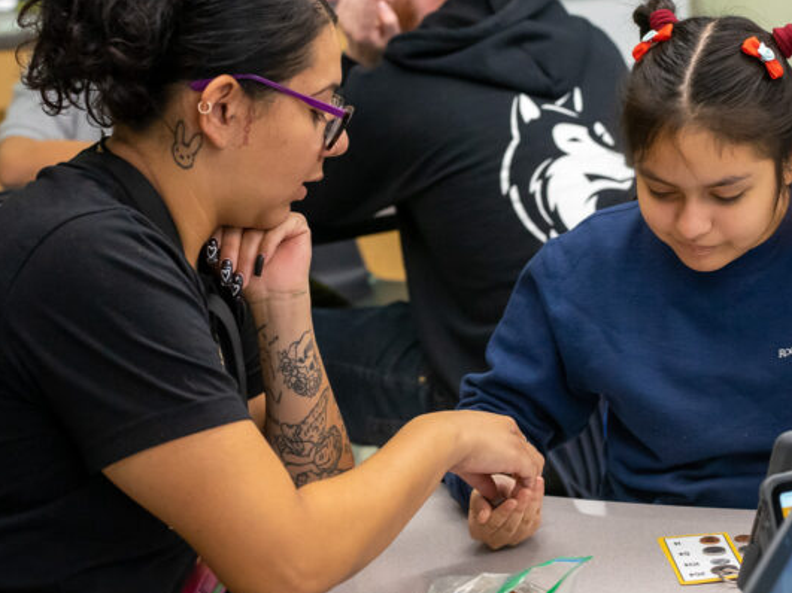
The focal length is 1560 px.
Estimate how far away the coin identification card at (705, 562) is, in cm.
133.7
